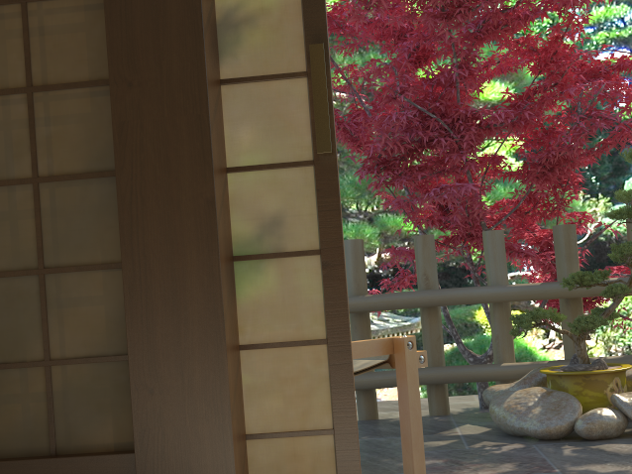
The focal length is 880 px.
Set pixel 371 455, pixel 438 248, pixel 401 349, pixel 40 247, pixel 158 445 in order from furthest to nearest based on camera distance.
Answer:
pixel 438 248, pixel 371 455, pixel 401 349, pixel 40 247, pixel 158 445

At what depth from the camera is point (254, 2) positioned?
2516 mm

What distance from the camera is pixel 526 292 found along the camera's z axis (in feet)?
15.8

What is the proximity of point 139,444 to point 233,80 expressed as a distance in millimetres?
1030

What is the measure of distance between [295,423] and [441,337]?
8.71 ft

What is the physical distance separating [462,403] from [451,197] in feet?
5.99

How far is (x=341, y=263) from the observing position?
2434 millimetres

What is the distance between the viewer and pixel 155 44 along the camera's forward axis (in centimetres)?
232

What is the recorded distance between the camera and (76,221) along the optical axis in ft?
7.88

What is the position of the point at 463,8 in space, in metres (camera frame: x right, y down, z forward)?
(0.83, -1.29, 5.02)

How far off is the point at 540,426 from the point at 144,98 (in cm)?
242

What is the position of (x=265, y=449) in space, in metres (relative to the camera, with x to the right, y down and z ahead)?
(-0.14, 0.59, 2.43)

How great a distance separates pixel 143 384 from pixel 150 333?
132 millimetres

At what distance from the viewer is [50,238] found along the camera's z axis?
94.8 inches

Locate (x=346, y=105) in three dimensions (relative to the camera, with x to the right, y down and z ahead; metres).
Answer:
(0.30, -1.28, 8.66)

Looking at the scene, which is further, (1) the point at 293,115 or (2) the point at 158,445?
(1) the point at 293,115

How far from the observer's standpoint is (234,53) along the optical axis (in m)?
2.51

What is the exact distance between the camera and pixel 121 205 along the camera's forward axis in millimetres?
2300

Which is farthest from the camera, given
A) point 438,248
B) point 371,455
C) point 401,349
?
point 438,248

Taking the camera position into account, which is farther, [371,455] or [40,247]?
[371,455]

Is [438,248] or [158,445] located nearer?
[158,445]

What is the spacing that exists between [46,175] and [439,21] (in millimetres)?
3229

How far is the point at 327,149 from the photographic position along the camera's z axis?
7.91 ft
